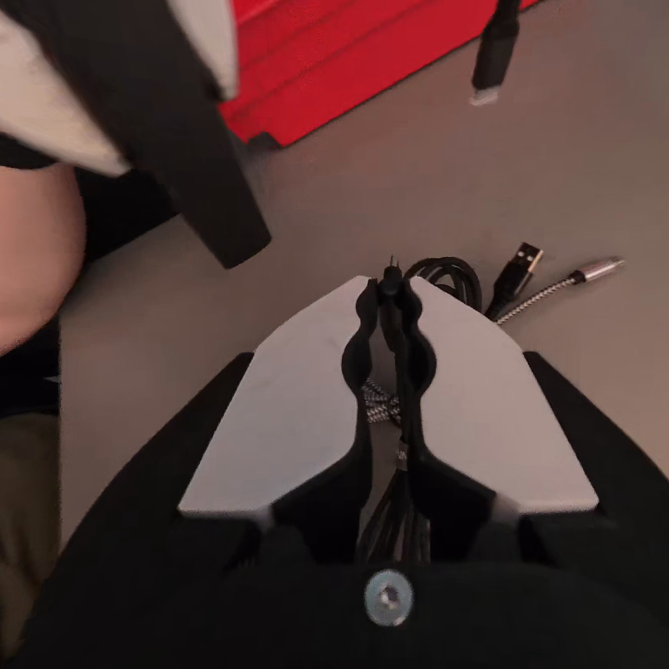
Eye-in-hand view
Can you tell me whether the spot at pixel column 658, row 82 or the spot at pixel column 496, row 422 is closer to the camera? the spot at pixel column 496, row 422
depth from camera for the spot at pixel column 412, row 41
Use cm. 27.1 cm
Need depth of the spot at pixel column 262, row 225 from the camera. Use cm. 14.5 cm
Let me know the depth of the spot at pixel column 144, row 272. Use cm. 37.4 cm
Which has the lower depth value, the spot at pixel column 384, row 514 or the spot at pixel column 120, row 460? the spot at pixel column 384, row 514
